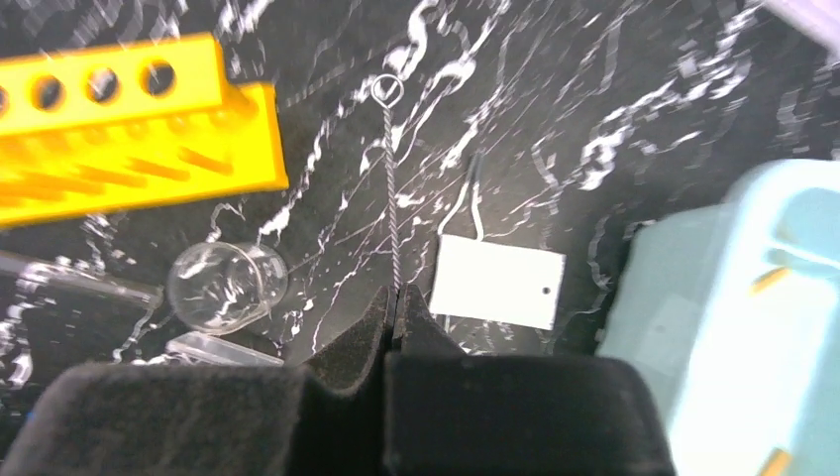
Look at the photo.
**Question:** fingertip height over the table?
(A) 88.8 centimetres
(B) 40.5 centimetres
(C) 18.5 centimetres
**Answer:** C

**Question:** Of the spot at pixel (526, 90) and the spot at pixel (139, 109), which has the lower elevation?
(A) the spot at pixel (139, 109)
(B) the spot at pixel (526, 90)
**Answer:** B

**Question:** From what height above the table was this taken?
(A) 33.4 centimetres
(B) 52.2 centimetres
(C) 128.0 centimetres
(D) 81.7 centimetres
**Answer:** A

